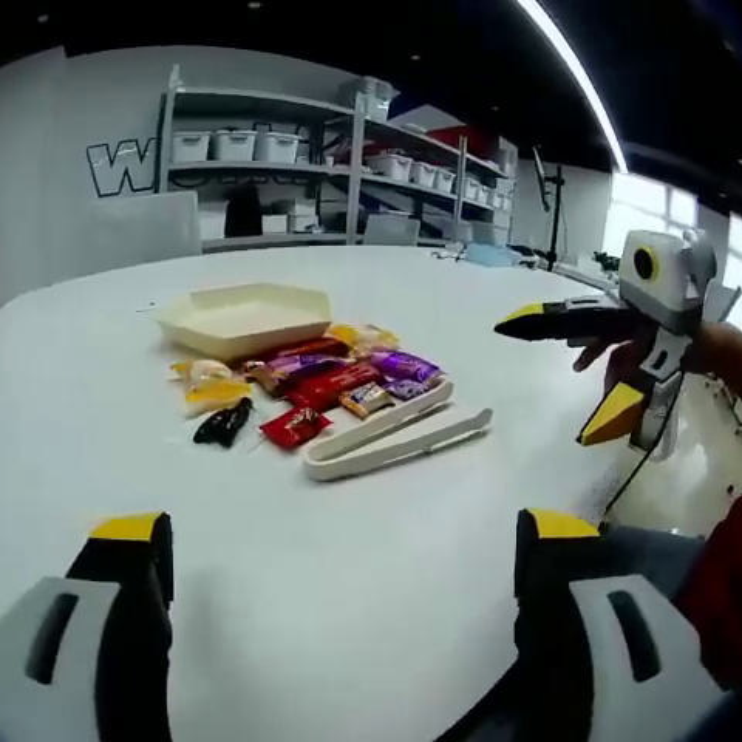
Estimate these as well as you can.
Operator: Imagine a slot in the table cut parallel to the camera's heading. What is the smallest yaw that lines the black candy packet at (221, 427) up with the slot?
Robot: About 21 deg.
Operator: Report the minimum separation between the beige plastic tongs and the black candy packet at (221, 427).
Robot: About 5 cm.
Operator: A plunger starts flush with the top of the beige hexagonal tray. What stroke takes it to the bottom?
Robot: About 3 cm.
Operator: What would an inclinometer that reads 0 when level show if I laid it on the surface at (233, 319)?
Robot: About 3 deg.
